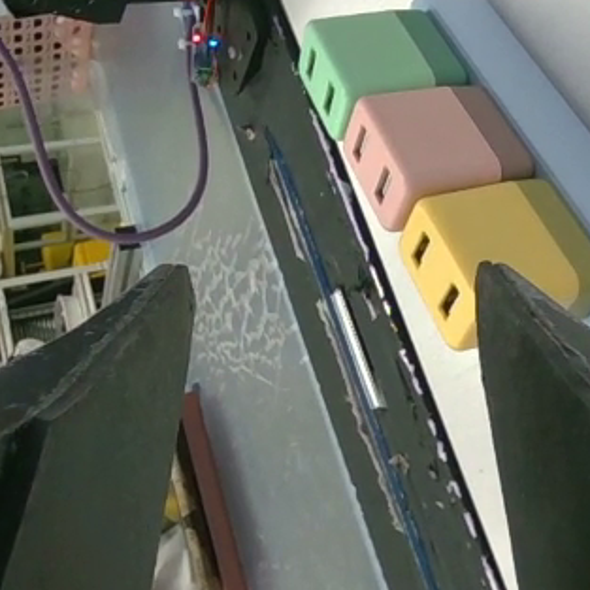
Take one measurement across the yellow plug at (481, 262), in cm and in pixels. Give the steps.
Physical size ≈ 5.0 cm
Endpoints: (415, 282), (585, 233)
Size in pixels = √((585 - 415)² + (282 - 233)²) = 177 px
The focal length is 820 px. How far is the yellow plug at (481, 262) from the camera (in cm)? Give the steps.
Depth = focal length · physical size / size in pixels = 820 · 5.0 / 177 = 23.2 cm
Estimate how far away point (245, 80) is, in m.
0.533
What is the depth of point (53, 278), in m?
4.215
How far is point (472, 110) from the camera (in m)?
0.257
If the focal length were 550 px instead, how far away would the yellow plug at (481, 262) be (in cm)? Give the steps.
Depth = focal length · physical size / size in pixels = 550 · 5.0 / 177 = 15.5 cm
